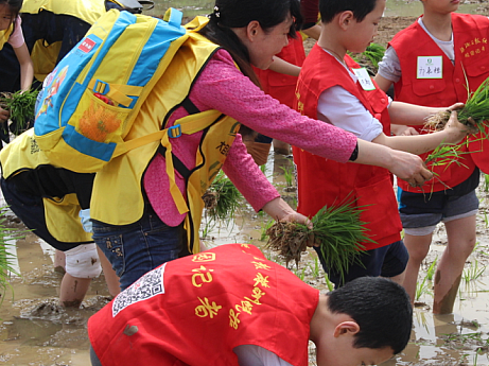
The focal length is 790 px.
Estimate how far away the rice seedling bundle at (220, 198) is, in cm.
361.5
